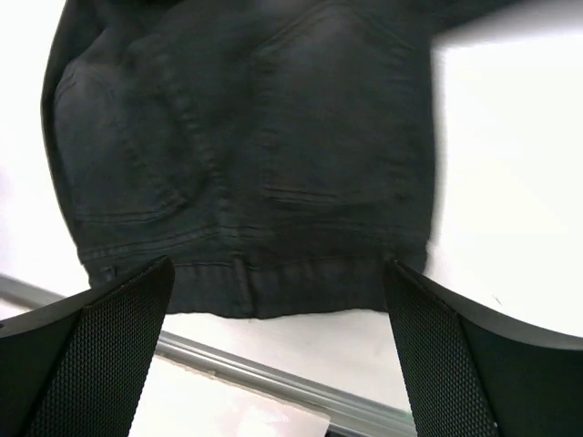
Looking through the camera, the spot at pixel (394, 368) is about 34.3 cm away.
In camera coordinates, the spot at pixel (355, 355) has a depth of 34.6 cm.
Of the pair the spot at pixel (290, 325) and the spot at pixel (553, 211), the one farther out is the spot at pixel (290, 325).
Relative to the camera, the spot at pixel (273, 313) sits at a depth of 33.5 cm.
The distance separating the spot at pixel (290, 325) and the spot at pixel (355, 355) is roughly 7.0 cm.
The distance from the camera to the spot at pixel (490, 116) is 27.1 cm.
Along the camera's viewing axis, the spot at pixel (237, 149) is 29.2 cm out.
